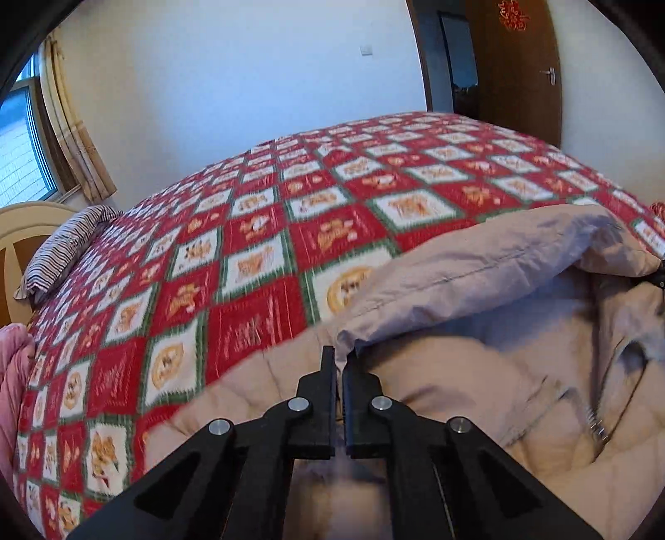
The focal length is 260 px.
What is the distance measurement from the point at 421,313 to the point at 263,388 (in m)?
0.10

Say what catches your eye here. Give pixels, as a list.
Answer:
- beige padded jacket (478, 374)
- pink blanket (13, 374)

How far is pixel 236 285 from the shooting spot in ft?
0.81

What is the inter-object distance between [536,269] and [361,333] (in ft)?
0.35

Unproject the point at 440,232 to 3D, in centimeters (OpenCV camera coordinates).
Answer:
(10.4, -5.3, 23.4)

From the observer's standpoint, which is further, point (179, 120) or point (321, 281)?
point (179, 120)

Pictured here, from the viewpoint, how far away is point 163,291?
274 millimetres

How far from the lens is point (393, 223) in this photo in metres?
0.26

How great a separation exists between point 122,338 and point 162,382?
0.366 feet

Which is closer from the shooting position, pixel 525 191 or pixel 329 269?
pixel 329 269

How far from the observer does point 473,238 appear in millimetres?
127

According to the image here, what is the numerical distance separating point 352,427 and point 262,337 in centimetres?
13.9

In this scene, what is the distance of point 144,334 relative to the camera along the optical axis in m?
0.22

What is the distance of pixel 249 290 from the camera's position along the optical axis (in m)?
0.24

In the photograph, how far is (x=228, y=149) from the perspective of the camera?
4.975 ft

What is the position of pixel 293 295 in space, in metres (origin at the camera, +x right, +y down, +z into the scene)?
(-0.036, 0.009, 0.217)

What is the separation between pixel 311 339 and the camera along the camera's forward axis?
159mm
